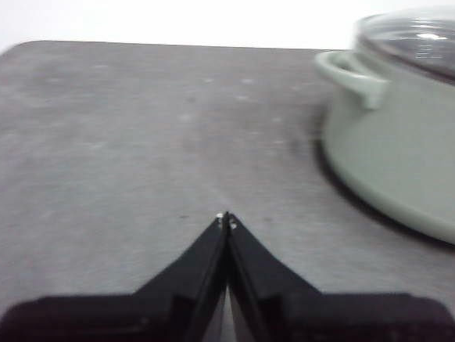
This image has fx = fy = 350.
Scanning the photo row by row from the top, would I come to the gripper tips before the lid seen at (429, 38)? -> no
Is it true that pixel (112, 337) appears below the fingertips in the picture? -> yes
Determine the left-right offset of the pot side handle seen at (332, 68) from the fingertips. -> 84 millimetres right
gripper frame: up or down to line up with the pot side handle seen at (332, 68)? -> up
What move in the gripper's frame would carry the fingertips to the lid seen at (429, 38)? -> 212 millimetres right, 55 millimetres up, 276 millimetres forward
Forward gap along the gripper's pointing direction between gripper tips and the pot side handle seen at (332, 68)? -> 171 millimetres
